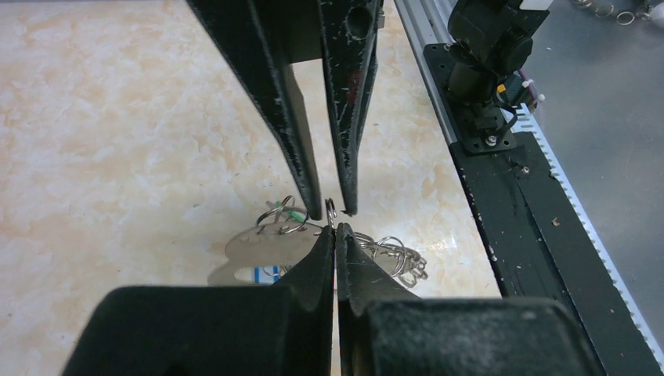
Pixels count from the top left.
The point at (429,168) has a depth from the camera of 409 mm.
The estimated depth of the point at (567,189) from the camera is 400 mm.
From the lens, the point at (515,19) is about 325 mm away.
Taking depth into account, the point at (429,168) and the point at (366,182) are 81 mm apart.
Along the camera's viewing axis, the point at (18,159) is 378 mm out.
In this image, the depth of the point at (130,222) is roughly 350 mm.
Looking through the camera, the point at (70,168) is about 377 mm away.
The point at (366,182) lies at roughly 394 mm from the camera.
